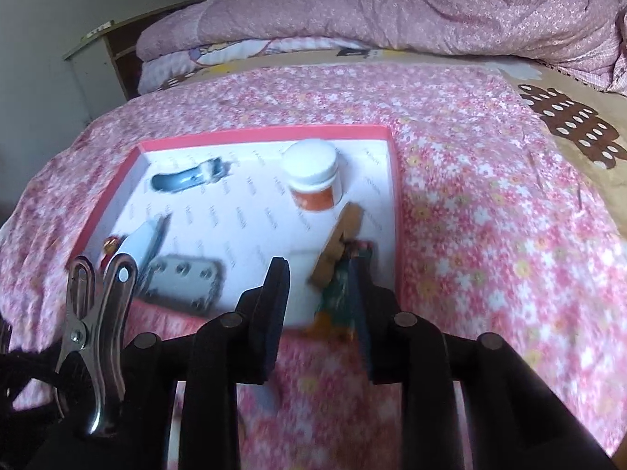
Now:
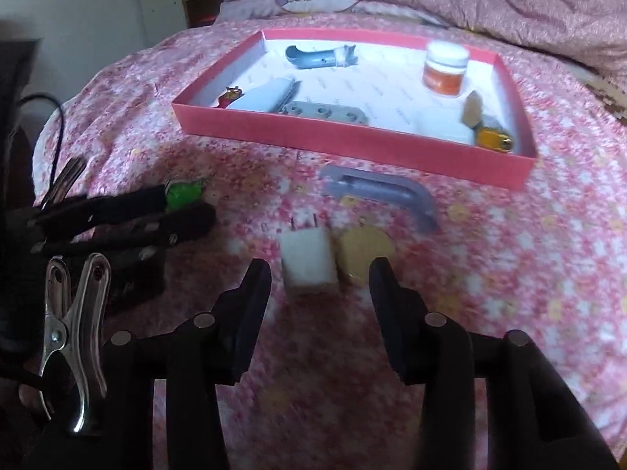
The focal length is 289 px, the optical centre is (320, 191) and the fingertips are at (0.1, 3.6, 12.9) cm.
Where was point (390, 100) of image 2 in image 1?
[252, 233]
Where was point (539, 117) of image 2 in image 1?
[444, 209]
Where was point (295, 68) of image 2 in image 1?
[168, 193]
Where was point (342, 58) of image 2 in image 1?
[207, 175]
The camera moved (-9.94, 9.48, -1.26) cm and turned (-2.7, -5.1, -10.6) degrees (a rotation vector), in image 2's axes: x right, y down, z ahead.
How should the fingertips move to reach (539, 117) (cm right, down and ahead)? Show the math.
Match in image 1: (444, 209)
Lens distortion: too large to triangulate
Estimated depth ~ 21.1 cm
Right of the camera ~ 20.9 cm
Down from the camera ~ -7.1 cm
From the fingertips = (right, down, depth) - fingertips = (20.9, -7.1, 21.1) - (0.1, 3.6, 12.9) = (20.8, -10.7, 8.2) cm
Between the fingers? no
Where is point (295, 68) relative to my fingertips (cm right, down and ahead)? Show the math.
Match in image 1: (168, 193)
Lens distortion: too large to triangulate
Estimated depth ~ 29.2 cm
Right of the camera ~ -2.8 cm
Down from the camera ~ -13.3 cm
From the fingertips = (right, down, depth) - fingertips = (-2.8, -13.3, 29.2) - (0.1, 3.6, 12.9) = (-2.9, -16.9, 16.3) cm
Between the fingers? no
